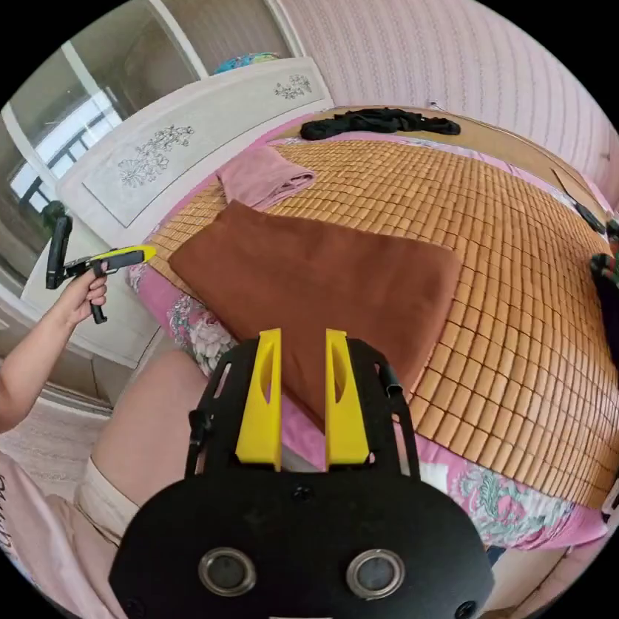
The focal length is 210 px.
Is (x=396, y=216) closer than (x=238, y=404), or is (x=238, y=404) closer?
(x=238, y=404)

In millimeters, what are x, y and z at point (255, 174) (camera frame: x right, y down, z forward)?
(-150, -391, 516)

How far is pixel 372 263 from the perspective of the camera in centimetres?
28.7

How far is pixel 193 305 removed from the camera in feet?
1.276

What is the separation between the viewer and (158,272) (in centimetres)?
51.7

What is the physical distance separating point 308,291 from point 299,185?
1.159 ft

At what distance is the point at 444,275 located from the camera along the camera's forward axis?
249 mm

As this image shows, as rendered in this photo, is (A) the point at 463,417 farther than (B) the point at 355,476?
Yes

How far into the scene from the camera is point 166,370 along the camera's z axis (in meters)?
0.293

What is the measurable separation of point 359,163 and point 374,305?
0.493 m

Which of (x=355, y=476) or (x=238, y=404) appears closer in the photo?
(x=355, y=476)

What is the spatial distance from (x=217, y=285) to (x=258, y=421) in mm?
316

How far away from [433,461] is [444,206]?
17.78 inches

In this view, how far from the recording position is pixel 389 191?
41.4cm

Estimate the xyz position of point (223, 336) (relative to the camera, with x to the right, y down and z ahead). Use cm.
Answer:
(-14.4, 4.4, 32.5)

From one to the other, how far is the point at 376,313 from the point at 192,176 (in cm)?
105.1

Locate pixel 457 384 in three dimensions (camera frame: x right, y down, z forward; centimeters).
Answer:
(17.9, 8.5, 20.0)

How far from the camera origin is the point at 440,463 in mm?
159

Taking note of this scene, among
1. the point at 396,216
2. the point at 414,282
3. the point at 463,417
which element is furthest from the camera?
the point at 396,216

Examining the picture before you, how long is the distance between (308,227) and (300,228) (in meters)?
0.014

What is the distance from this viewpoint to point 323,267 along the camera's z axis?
30.4 cm

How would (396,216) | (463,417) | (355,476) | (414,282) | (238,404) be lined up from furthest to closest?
1. (396,216)
2. (414,282)
3. (463,417)
4. (238,404)
5. (355,476)

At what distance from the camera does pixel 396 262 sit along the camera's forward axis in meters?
0.278
